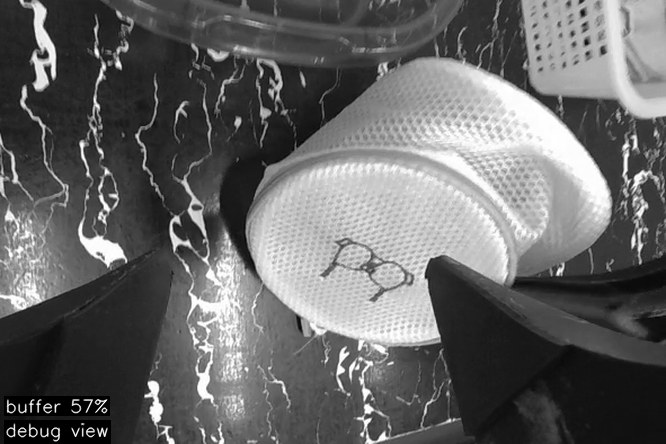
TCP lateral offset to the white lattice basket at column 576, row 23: 20.6 cm to the right
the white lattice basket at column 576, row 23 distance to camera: 33.1 cm
